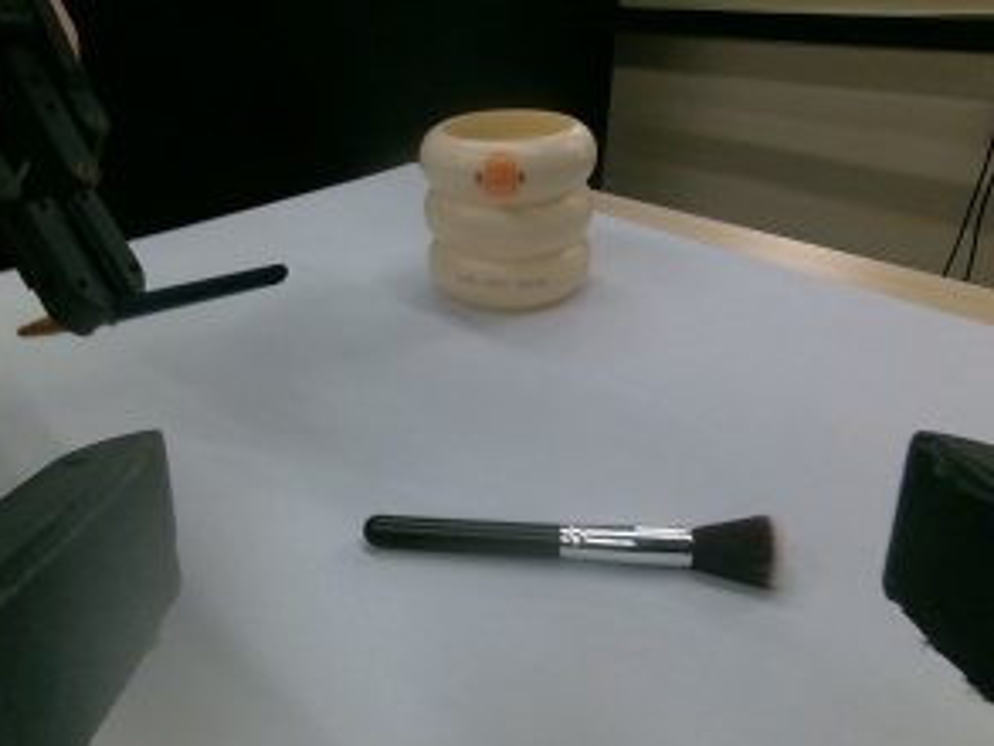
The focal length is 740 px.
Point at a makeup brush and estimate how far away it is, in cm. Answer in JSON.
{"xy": [727, 551], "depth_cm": 25.2}
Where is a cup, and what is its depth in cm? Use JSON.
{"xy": [507, 161], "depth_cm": 39.0}
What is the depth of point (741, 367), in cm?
37.6
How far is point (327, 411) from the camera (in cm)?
36.2
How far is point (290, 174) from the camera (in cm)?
101.8
